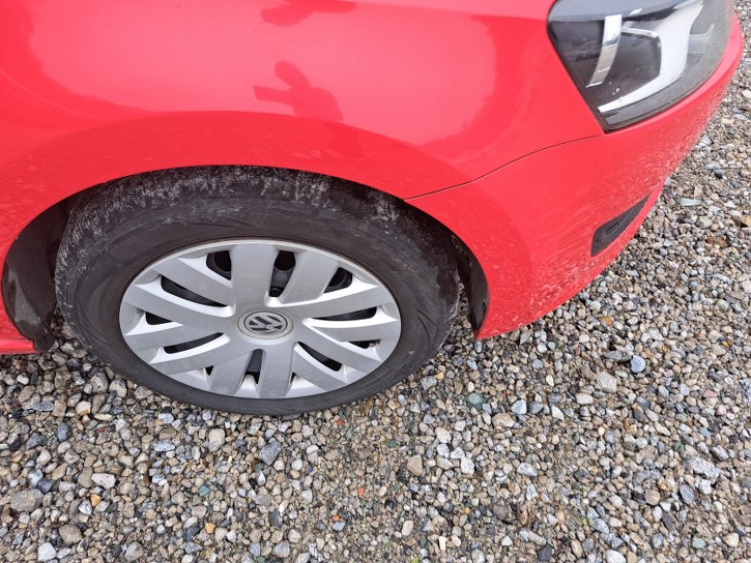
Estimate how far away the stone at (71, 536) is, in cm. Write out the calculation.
Edge pixels: (59, 534), (82, 534)
Physical size ≈ 3.8 cm
Size in the image = 82 − 59 = 23 px
Focal length ≈ 570 px
Distance from the camera = focal length × physical size ÷ size in the image = 570 × 3.8 ÷ 23 = 94.2 cm
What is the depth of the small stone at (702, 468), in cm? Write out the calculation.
Edge pixels: (689, 461), (718, 476)
Physical size ≈ 5.7 cm
Size in the image = √((718 − 689)² + (476 − 461)²) = 33 px
Distance from the camera = focal length × physical size ÷ size in the image = 570 × 5.7 ÷ 33 = 98.5 cm
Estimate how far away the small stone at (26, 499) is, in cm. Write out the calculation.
Edge pixels: (9, 500), (42, 500)
Physical size ≈ 5.5 cm
Size in the image = 42 − 9 = 33 px
Distance from the camera = focal length × physical size ÷ size in the image = 570 × 5.5 ÷ 33 = 95.0 cm
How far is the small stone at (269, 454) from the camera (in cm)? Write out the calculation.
Edge pixels: (278, 442), (262, 462)
Physical size ≈ 4.4 cm
Size in the image = √((278 − 262)² + (462 − 442)²) = 26 px
Distance from the camera = focal length × physical size ÷ size in the image = 570 × 4.4 ÷ 26 = 96.5 cm
